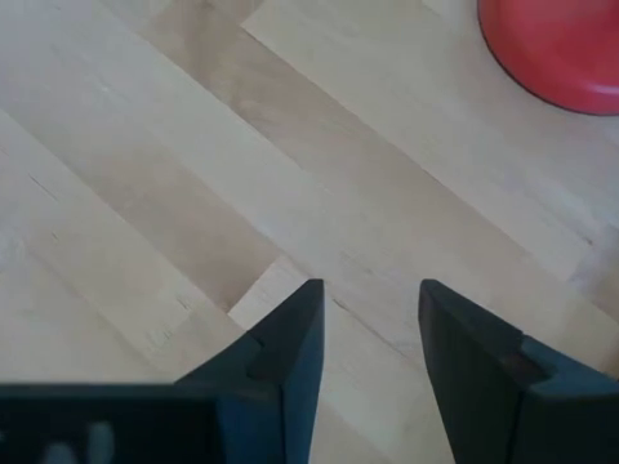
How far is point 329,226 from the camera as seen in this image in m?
0.253

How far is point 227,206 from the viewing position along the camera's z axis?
10.21 inches

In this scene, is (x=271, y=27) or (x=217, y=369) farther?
(x=271, y=27)

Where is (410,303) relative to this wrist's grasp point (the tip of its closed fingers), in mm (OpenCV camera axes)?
(40, 23, 132)

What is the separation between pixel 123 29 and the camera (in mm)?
289

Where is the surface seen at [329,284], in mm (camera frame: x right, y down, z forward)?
(12, 30, 246)

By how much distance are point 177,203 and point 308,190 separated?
0.080 m

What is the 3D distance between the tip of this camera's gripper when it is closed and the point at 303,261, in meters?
0.143

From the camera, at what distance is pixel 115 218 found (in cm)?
26.2

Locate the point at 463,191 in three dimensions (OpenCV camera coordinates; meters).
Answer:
(0.095, -0.025, 0.252)

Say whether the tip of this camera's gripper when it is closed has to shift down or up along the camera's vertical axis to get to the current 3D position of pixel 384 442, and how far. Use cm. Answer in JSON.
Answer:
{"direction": "down", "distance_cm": 9.6}

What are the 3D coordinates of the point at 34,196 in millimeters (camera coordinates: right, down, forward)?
(-168, -22, 268)

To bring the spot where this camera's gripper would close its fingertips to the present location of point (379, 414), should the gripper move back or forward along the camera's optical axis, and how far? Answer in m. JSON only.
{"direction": "forward", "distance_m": 0.121}

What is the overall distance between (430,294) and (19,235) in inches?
10.33

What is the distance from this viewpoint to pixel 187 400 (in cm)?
3.5

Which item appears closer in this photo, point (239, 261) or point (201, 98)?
point (239, 261)

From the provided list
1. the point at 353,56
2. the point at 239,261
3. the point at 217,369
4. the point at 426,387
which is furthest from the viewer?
the point at 353,56

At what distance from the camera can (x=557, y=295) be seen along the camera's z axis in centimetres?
23.5

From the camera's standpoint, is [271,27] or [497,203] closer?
[497,203]

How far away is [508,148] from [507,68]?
0.181 feet

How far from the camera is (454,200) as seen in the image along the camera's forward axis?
0.825 ft

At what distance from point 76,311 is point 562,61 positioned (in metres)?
0.323

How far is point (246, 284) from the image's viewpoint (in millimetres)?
249

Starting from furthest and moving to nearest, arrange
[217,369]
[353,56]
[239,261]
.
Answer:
1. [353,56]
2. [239,261]
3. [217,369]

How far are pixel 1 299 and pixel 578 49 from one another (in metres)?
0.371

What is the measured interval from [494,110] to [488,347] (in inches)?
9.20

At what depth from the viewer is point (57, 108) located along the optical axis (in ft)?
0.919
